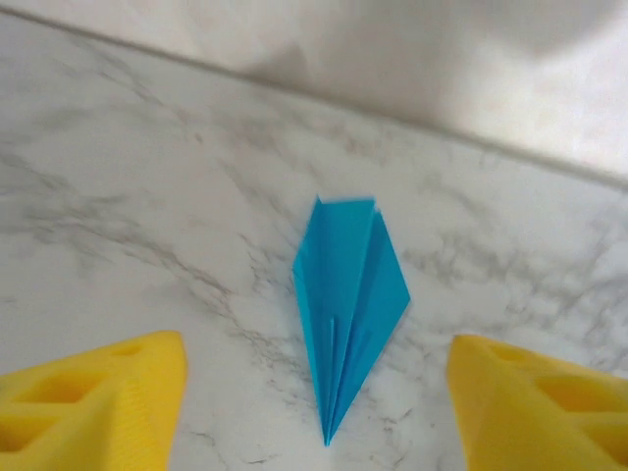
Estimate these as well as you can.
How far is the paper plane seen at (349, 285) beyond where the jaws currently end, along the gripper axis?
18.3 cm

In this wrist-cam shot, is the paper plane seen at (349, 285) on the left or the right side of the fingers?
Right

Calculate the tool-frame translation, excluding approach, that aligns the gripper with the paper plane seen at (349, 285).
Right: 2.6 cm, down: 11.7 cm

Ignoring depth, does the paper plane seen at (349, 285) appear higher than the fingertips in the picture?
Yes

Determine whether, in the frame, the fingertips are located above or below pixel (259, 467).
Above

